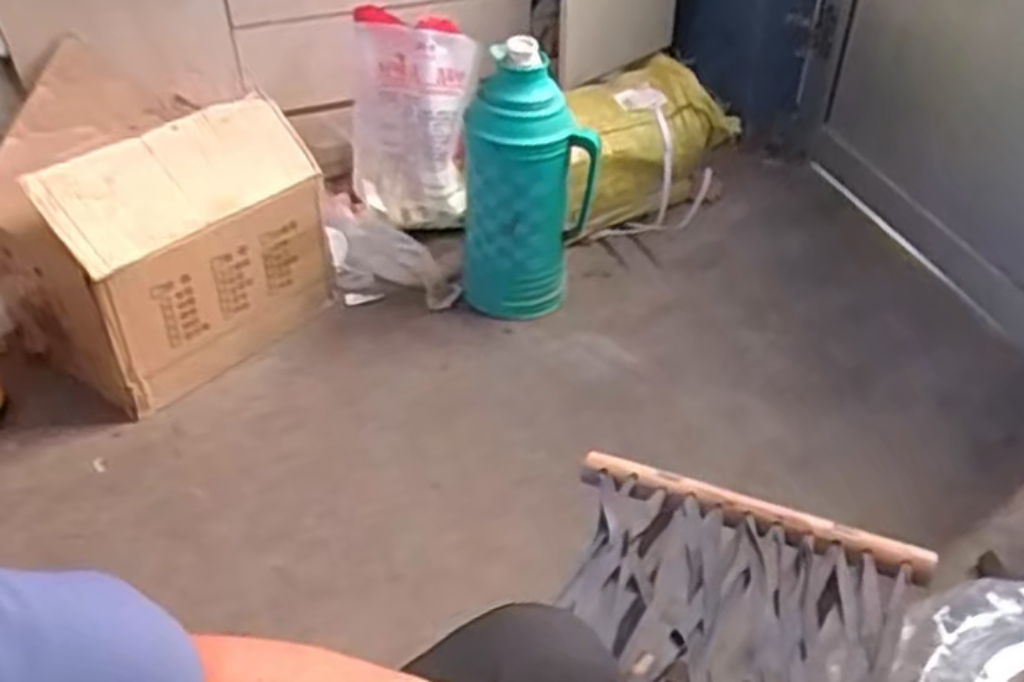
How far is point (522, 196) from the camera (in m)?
1.226
